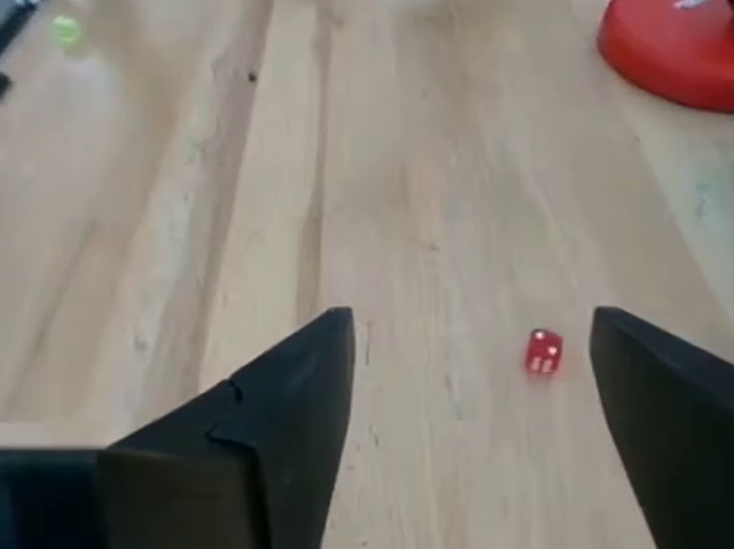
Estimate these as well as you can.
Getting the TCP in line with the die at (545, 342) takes 43 millimetres to the right and 73 millimetres down.
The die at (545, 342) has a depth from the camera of 245 millimetres.
